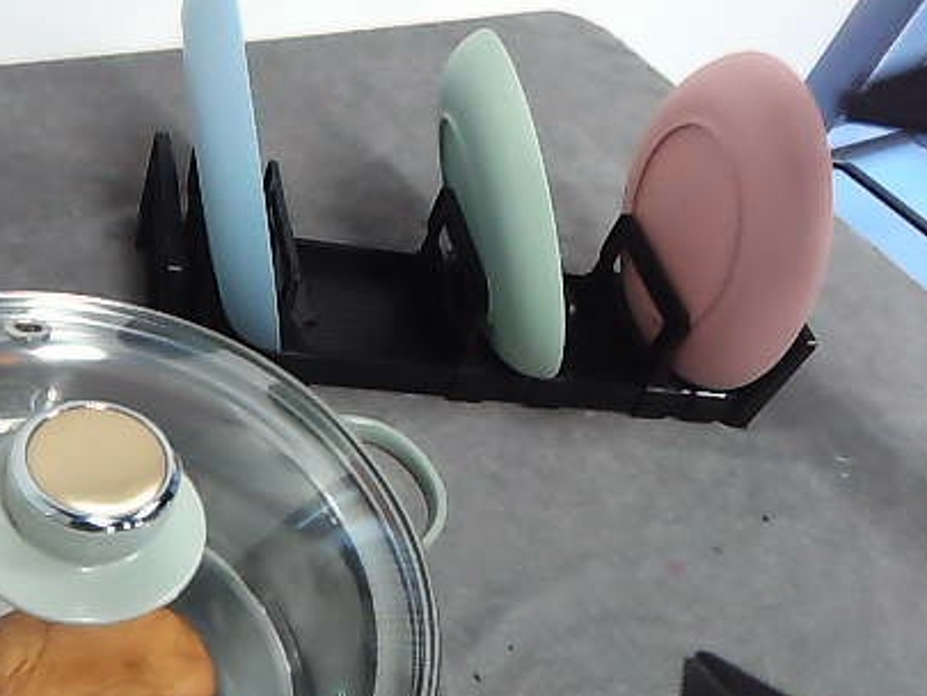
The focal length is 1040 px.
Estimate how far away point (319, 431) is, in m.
0.401
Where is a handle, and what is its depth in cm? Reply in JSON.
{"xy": [371, 431], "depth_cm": 42.5}
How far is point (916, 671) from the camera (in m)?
0.595
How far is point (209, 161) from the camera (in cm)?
46.9
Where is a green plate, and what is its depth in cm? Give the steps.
Location: (495, 172)
Edges: (461, 44), (544, 377)
Apparent size = √((544 − 461)² + (377 − 44)²) = 343 px
Physical size ≈ 18.6 cm
Depth = focal length × physical size / apparent size = 1040 × 18.6 / 343 = 56.4 cm
